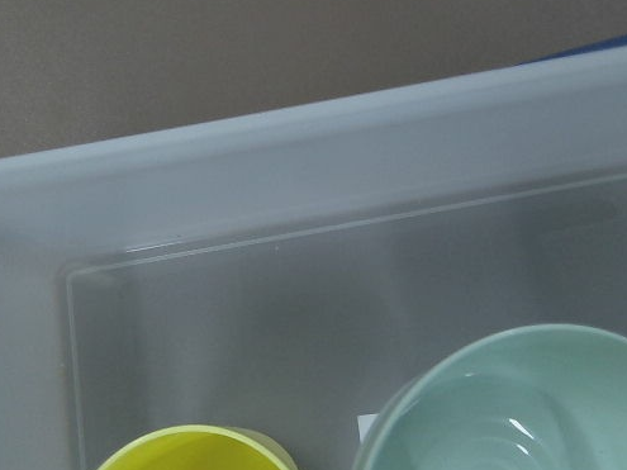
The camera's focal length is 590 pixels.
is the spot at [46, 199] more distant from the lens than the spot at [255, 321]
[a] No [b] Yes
a
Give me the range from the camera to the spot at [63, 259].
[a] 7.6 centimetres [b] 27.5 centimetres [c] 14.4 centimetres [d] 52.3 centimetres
b
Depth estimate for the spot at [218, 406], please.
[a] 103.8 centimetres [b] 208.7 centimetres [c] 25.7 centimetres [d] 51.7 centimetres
c
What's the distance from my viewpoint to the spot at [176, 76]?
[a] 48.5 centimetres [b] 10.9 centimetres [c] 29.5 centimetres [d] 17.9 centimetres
c
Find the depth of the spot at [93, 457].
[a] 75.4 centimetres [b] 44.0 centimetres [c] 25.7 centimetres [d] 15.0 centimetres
c
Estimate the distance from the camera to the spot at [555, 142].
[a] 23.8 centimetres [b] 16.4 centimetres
a
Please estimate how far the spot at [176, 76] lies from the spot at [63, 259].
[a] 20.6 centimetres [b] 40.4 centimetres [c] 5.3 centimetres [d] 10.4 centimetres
d
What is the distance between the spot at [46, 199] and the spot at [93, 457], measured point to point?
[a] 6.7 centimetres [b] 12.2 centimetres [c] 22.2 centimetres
b
